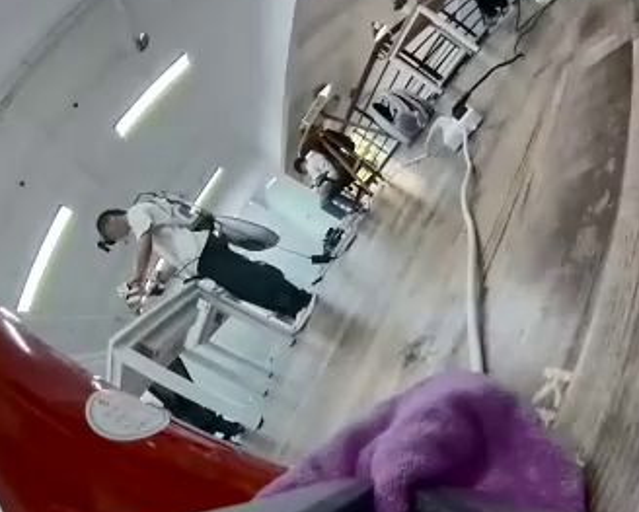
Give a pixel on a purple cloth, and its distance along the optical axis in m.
[439, 440], 0.084 m

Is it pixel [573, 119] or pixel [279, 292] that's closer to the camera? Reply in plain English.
Pixel [573, 119].

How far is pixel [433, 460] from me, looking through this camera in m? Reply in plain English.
Depth: 0.080 m.

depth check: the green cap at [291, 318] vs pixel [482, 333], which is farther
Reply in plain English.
I don't see a green cap.

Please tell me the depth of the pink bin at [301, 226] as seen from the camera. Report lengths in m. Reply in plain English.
The camera can't see the pink bin from here.

